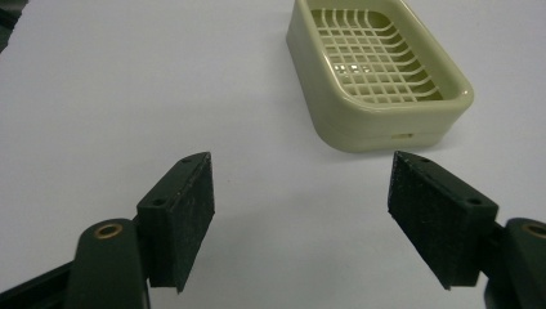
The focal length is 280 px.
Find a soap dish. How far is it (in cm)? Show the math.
Pixel: (388, 88)
Opposite edges: (298, 75), (462, 75)
Size in the image = 462 - 298 = 164 px
Real size ≈ 9.7 cm
Distance = focal length × real size / size in the image = 280 × 9.7 / 164 = 16.6 cm
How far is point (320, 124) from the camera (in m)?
0.162
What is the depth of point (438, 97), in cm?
17.0
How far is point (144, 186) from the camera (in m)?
0.135
